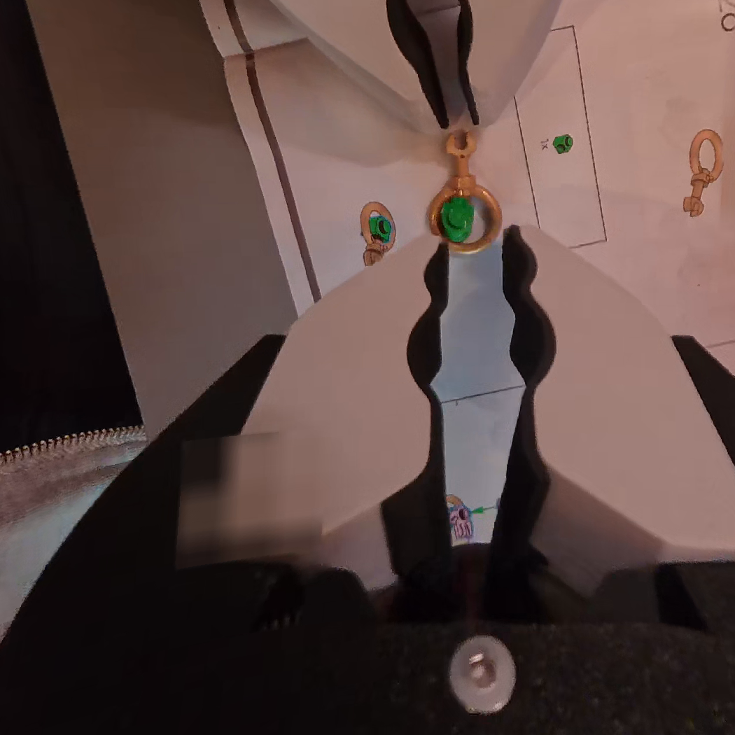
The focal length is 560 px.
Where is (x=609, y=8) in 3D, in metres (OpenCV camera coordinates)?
(0.059, -0.089, 0.118)

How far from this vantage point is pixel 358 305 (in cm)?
10.3

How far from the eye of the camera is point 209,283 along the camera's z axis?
16.3 centimetres

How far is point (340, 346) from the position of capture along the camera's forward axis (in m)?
0.095

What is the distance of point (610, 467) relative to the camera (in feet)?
0.229

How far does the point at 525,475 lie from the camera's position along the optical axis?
0.074 meters

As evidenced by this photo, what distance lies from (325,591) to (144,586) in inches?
0.76

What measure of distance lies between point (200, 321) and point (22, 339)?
3.41 inches

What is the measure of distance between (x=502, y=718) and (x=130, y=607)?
0.039 m

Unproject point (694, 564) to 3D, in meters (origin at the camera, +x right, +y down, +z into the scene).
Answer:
(0.036, 0.021, 0.060)

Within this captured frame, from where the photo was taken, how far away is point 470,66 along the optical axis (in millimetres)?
106

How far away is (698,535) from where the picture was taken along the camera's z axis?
0.061 meters

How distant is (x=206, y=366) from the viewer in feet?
0.561

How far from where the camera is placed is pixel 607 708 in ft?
0.160

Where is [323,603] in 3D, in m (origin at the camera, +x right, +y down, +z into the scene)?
(-0.003, 0.023, 0.064)
